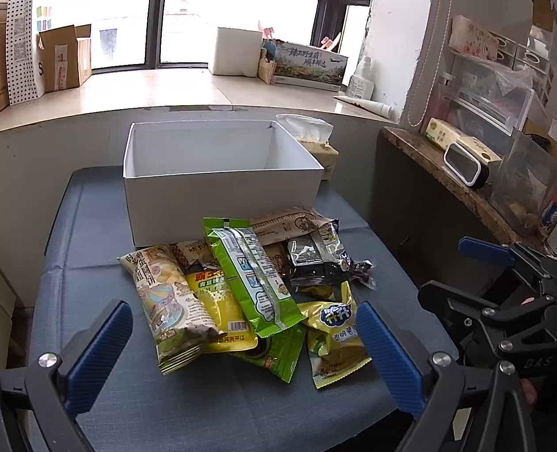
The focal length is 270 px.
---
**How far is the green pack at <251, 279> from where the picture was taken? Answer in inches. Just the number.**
11.3

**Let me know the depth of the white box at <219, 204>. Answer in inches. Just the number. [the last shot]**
14.7

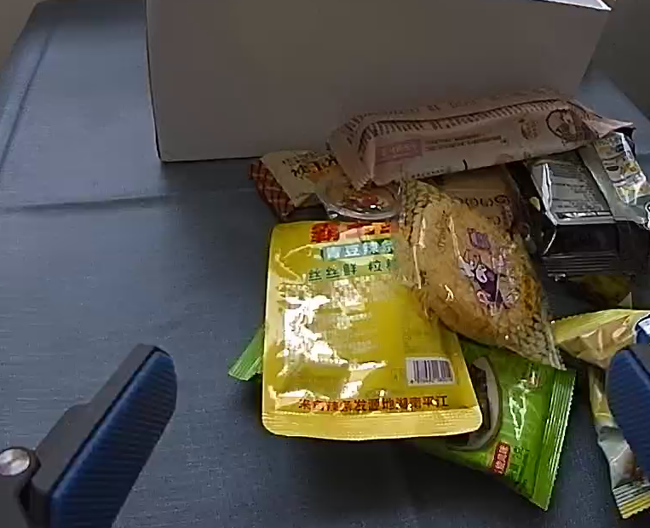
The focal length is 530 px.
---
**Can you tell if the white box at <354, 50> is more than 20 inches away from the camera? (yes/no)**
no

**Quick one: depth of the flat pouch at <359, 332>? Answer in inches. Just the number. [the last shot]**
8.8

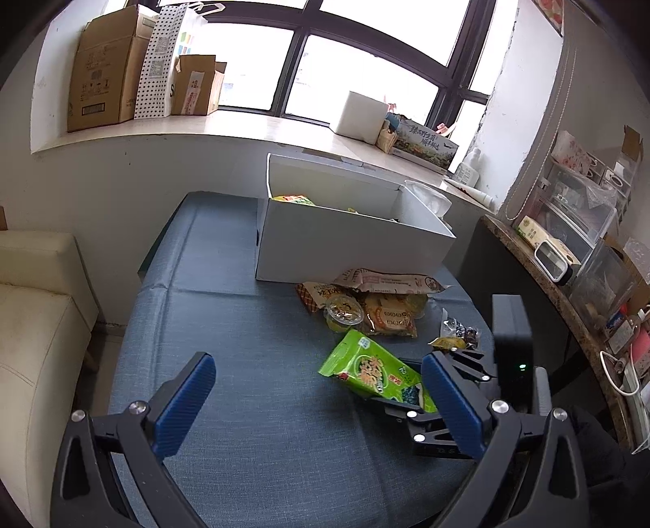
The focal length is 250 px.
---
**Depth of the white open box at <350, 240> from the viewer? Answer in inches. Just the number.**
12.3

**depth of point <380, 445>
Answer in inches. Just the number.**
8.2

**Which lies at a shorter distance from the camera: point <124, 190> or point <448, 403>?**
point <448, 403>

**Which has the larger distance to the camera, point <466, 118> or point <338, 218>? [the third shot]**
point <466, 118>

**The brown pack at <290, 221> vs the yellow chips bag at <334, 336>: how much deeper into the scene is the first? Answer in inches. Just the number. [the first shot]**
3.9

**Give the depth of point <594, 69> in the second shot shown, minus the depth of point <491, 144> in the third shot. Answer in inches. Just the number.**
-8.4

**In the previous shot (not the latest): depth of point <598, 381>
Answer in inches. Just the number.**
9.1

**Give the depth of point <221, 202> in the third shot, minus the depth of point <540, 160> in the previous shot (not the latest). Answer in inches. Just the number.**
7.3

